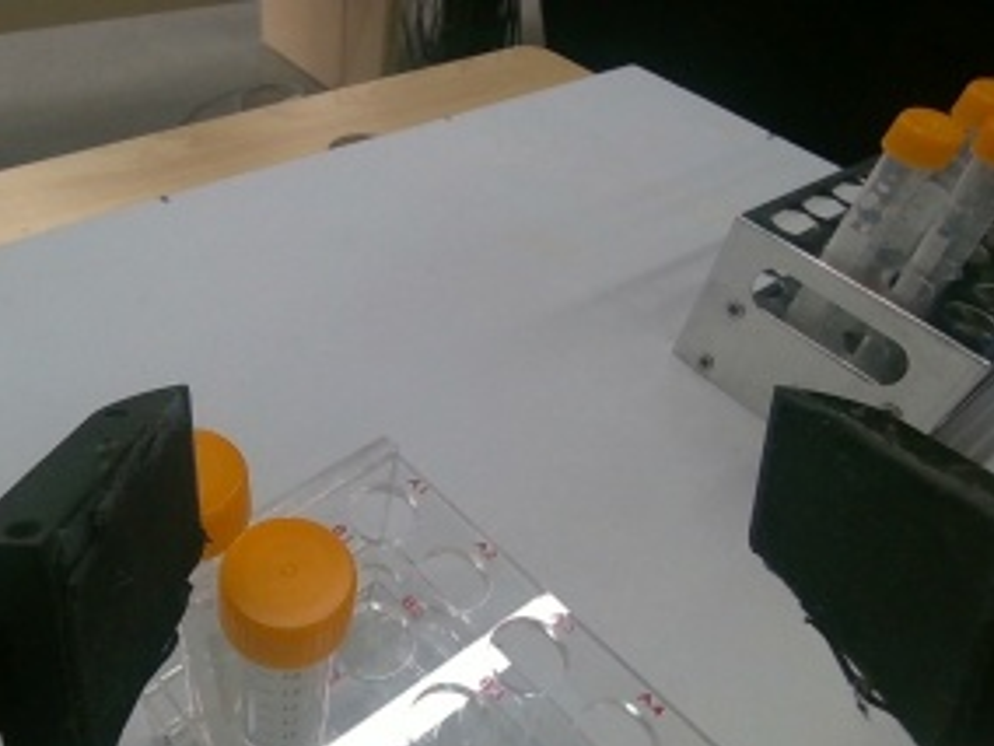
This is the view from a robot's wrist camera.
Question: Could a parallel gripper set to 3 centimeters close around the orange cap at [288, 576]?
Answer: Yep

